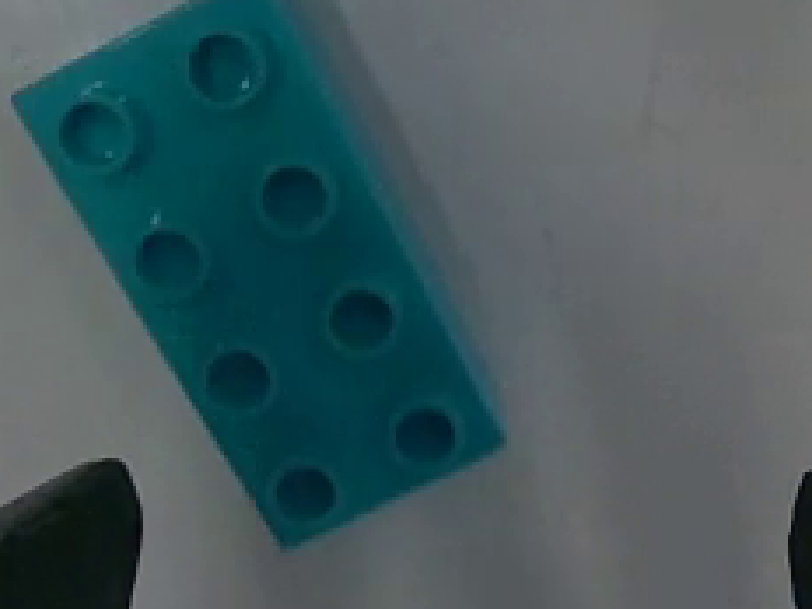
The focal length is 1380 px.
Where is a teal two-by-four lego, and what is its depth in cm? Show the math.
Pixel: (264, 264)
Opposite edges: (154, 18), (404, 492)
Apparent span = √((404 − 154)² + (492 − 18)²) = 536 px
True span ≈ 6.1 cm
Distance from the camera = focal length × true span ÷ apparent span = 1380 × 6.1 ÷ 536 = 15.7 cm
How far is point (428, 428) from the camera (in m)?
0.163
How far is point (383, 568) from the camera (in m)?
0.189
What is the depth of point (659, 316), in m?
0.179
